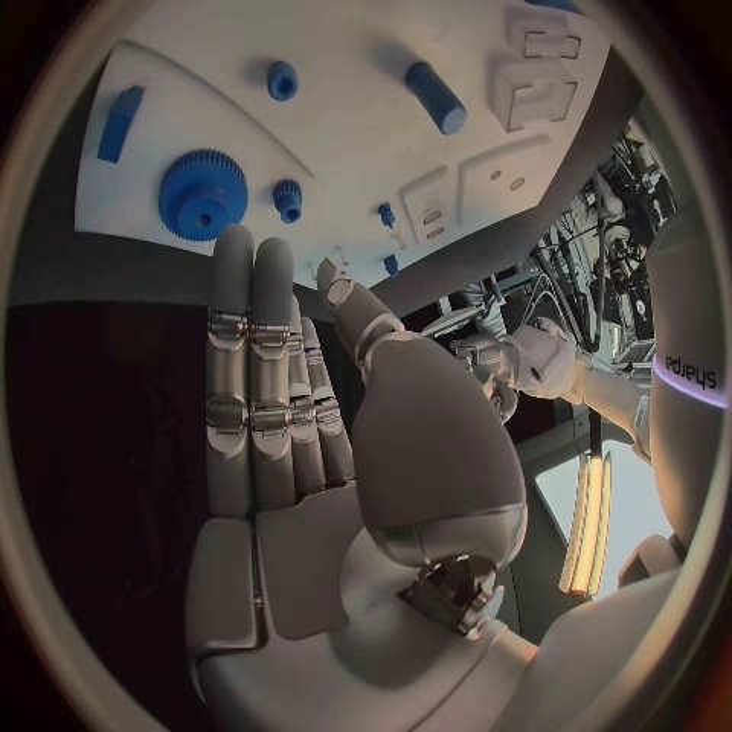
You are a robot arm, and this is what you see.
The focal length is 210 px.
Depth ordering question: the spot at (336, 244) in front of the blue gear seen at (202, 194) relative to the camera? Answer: no
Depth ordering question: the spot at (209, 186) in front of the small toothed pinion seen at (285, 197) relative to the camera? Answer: yes
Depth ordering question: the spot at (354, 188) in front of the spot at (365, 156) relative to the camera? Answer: no
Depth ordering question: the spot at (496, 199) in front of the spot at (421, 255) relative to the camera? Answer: yes
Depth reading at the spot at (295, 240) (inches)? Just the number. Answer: 7.3
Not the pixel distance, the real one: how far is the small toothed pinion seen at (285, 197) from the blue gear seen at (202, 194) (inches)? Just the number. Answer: 2.3
